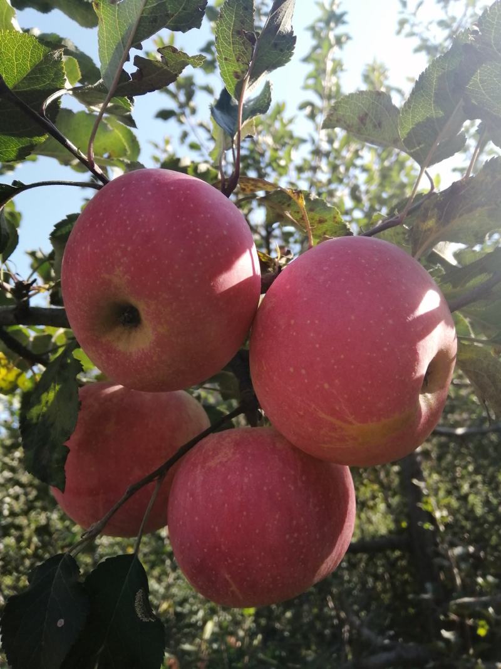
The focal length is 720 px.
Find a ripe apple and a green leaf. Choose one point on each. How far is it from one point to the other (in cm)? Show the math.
Ripe apple: pixel (354, 351), depth ≈ 24.2 cm
Green leaf: pixel (51, 419), depth ≈ 31.6 cm
Offset across the image ≈ 12.6 cm
Depth offset = 31.6 − 24.2 = 7.4 cm
Total distance = √(offset across the image² + depth offset²) = √(12.6² + 7.4²) = 14.6 cm
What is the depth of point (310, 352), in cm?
24.7
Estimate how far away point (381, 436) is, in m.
0.250
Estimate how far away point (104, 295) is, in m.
0.257
